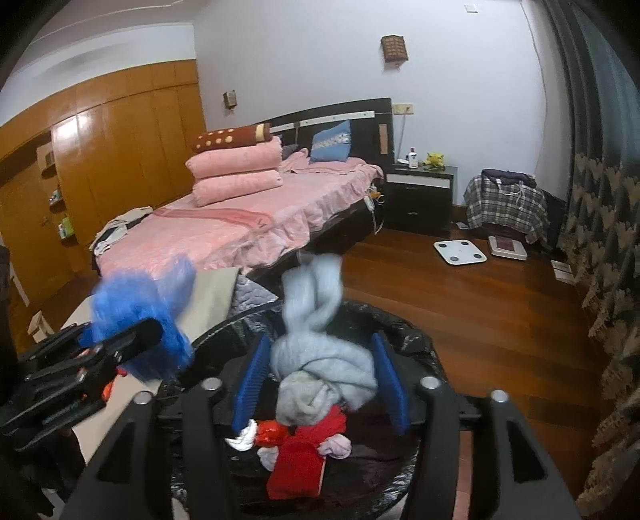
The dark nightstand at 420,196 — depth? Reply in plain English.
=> 5.0ft.
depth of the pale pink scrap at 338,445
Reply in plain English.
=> That's 0.9ft.
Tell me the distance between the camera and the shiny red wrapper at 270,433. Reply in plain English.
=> About 1.0ft.
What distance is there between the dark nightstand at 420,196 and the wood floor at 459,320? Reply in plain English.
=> roughly 3.0ft
